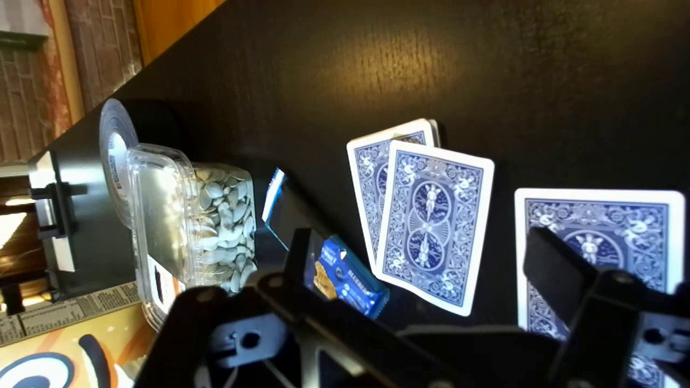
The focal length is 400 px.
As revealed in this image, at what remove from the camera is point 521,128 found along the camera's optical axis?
0.188 meters

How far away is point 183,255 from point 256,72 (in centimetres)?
16.7

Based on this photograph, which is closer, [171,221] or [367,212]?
[367,212]

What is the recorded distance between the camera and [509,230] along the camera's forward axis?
19.9cm

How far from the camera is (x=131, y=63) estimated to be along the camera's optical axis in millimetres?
2383

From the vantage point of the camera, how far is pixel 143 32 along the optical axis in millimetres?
2392

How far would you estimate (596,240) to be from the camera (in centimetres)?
17.2

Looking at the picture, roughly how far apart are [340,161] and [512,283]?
0.136 meters

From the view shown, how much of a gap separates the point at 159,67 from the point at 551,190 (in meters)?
0.453

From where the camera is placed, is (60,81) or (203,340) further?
(60,81)

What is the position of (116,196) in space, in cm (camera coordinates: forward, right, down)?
(50.3, -29.4, 0.1)

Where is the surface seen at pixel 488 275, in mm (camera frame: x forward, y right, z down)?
(211, 75, 42)

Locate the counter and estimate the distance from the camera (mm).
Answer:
(484, 70), 196 mm

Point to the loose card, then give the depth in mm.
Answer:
[628, 231], 163 mm

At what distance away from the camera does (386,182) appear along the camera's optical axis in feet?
0.793

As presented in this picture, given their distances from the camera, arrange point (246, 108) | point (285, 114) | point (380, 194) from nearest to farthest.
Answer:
point (380, 194) < point (285, 114) < point (246, 108)

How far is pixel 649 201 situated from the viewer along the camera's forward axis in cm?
15.7

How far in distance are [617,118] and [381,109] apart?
0.124 meters

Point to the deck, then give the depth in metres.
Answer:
(370, 164), 0.251 metres

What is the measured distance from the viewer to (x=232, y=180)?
0.344 meters

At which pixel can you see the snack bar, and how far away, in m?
(347, 277), 0.271 m
